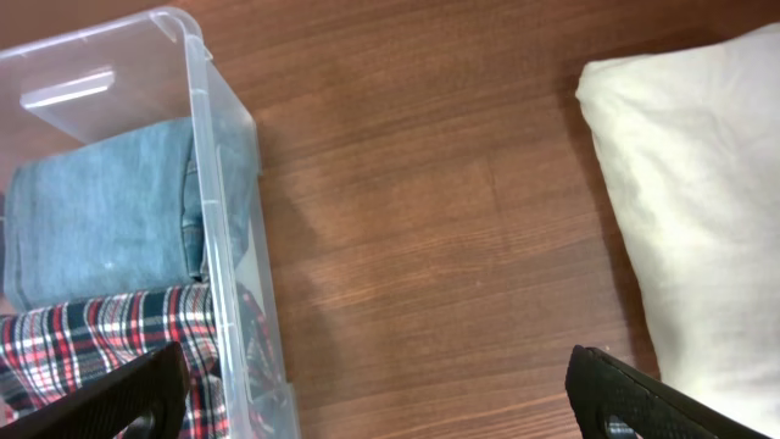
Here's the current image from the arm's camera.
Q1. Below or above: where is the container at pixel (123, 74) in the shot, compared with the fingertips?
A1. above

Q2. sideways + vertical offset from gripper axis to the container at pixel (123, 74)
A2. left by 22 centimeters, up by 4 centimeters

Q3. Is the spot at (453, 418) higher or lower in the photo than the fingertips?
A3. lower

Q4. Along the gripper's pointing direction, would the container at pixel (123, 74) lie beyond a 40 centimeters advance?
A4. no

